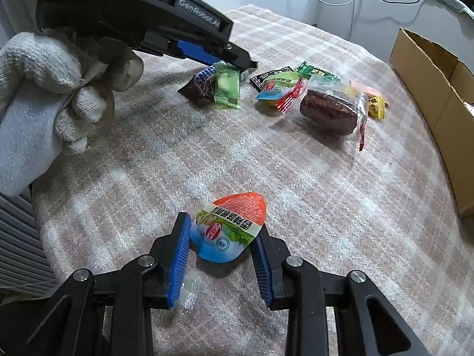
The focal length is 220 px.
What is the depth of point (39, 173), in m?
0.113
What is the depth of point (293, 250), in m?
0.114
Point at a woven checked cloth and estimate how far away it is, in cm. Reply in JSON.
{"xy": [377, 211], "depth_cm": 12.0}
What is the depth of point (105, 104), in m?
0.129
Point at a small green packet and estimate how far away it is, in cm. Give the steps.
Pixel: (226, 93)
Endpoints: (215, 85), (239, 85)
Apparent span = 239 - 215 = 24 px
Actual span ~ 2.0 cm
Distance from the camera = focal length * actual span / apparent span = 220 * 2.0 / 24 = 18.3 cm
